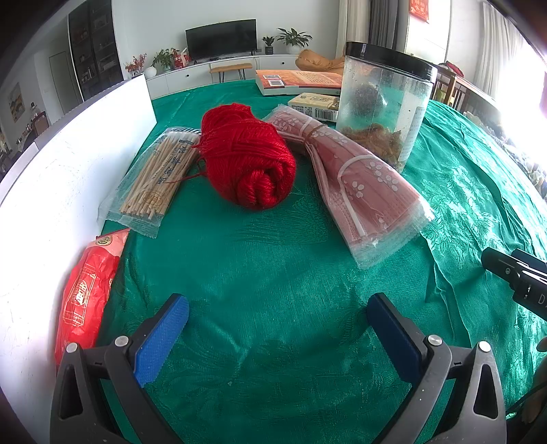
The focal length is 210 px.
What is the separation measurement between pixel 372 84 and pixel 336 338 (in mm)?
176

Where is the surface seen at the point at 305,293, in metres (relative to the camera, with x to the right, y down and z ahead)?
(0.016, 0.033, 0.115)

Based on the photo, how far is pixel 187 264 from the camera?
0.13m

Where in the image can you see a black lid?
[392,61]

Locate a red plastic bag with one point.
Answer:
(85,293)

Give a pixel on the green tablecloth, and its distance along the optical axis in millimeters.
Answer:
(273, 273), 123 millimeters

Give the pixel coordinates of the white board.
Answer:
(61, 177)

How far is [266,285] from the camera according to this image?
0.12 meters

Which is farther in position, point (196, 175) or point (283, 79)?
point (283, 79)

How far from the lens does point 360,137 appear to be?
161mm

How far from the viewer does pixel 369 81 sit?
4.65 inches

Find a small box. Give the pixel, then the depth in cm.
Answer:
(314, 106), 23.5 cm

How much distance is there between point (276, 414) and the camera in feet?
0.24

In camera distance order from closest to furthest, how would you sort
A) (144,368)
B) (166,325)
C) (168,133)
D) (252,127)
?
1. (144,368)
2. (166,325)
3. (252,127)
4. (168,133)

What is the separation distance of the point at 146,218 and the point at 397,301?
7.40 inches

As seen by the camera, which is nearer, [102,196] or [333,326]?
[333,326]

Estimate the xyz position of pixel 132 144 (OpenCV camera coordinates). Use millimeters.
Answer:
(-187, -116, 206)

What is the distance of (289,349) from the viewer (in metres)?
0.10

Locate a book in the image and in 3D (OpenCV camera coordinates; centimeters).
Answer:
(297, 82), at (3.9, -29.2, 32.4)

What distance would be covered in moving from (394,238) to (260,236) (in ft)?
0.28

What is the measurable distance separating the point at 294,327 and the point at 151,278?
95mm

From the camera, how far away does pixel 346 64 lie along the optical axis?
12.6 cm

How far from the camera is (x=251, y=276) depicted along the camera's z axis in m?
0.12
